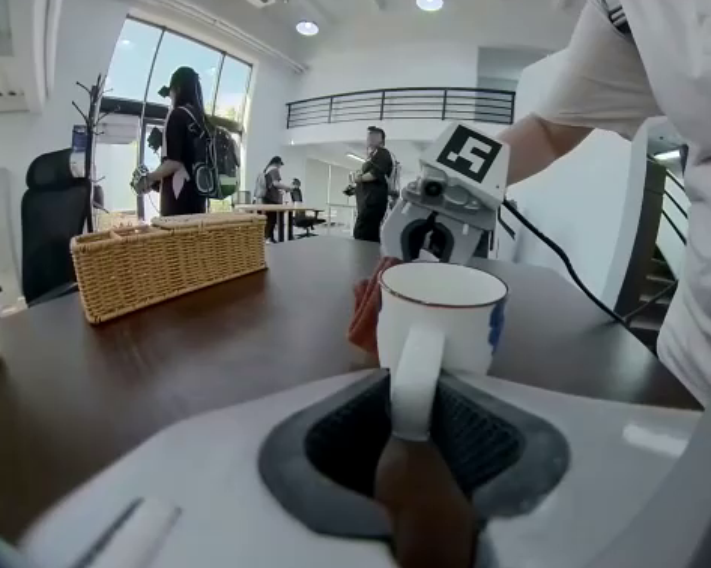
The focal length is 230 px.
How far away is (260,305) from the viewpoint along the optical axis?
0.989ft

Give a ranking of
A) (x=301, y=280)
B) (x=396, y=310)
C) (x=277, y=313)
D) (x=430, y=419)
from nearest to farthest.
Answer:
1. (x=430, y=419)
2. (x=396, y=310)
3. (x=277, y=313)
4. (x=301, y=280)

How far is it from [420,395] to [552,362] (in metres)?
0.189

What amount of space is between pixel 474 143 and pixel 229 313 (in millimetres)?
342

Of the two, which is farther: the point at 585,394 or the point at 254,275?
the point at 254,275

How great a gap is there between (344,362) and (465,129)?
0.261 metres

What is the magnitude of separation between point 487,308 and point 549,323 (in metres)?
0.240

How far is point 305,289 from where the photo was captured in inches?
14.21

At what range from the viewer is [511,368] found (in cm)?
17.5

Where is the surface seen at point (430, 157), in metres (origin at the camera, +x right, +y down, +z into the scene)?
(0.072, -0.128, 0.196)

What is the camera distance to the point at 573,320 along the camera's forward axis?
23.7 cm

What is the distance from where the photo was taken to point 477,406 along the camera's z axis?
62 millimetres

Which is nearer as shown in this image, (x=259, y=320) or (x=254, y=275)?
(x=259, y=320)

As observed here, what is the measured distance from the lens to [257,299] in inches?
12.51

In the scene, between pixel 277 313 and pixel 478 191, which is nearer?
pixel 478 191

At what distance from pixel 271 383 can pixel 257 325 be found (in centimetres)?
9.6

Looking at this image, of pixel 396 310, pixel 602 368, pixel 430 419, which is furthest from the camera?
pixel 602 368

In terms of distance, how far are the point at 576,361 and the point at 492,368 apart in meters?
0.103

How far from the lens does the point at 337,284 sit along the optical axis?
38.4 centimetres

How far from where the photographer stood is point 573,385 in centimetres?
13.8

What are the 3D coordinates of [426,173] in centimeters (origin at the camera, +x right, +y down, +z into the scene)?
(6.7, -10.9, 19.7)

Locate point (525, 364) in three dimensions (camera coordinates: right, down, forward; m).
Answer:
(0.159, 0.084, 0.177)

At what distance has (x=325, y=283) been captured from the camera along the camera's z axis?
38.7 cm
